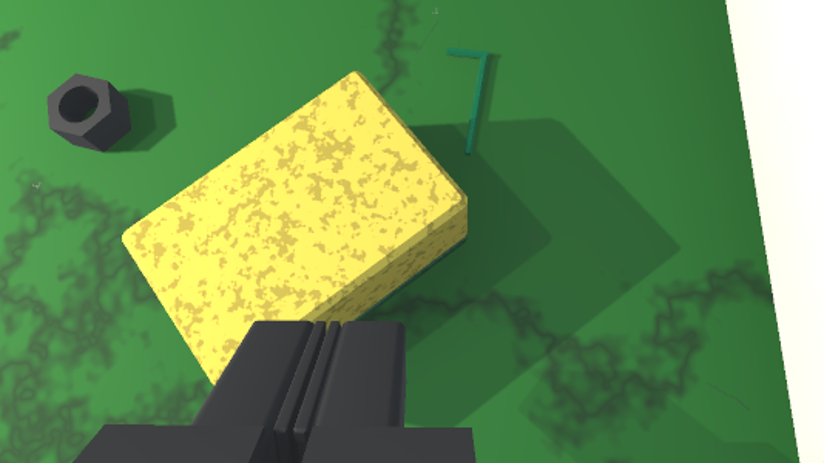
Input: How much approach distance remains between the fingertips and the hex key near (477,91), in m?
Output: Around 0.127 meters to go.
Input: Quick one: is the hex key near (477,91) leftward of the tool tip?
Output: No
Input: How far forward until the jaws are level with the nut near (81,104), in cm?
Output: Roughly 13.5 centimeters ahead of the tips.
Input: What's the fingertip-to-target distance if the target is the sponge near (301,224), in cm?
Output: Roughly 6.4 centimeters.
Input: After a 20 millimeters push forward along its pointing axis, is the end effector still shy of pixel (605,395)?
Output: Yes
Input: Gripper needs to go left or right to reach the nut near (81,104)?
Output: Pretty sure it's left.
